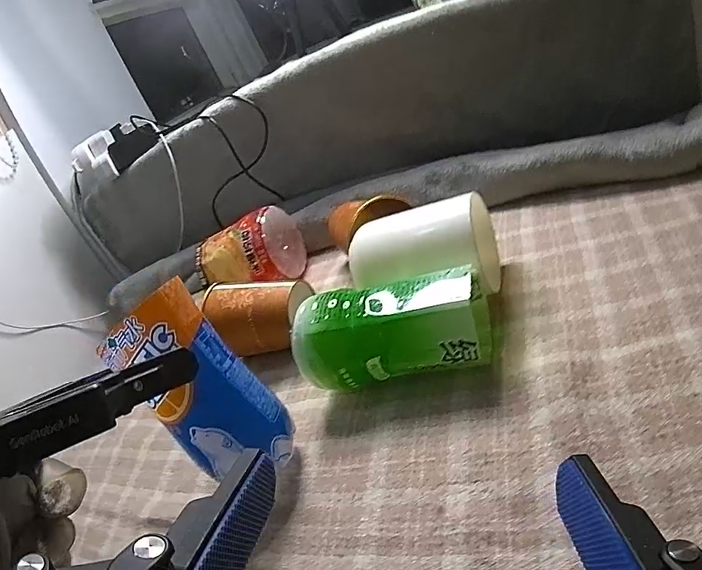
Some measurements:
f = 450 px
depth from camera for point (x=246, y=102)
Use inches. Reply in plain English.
18.4 inches from the camera.

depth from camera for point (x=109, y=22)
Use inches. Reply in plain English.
30.5 inches from the camera.

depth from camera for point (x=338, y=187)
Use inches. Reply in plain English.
19.4 inches from the camera.

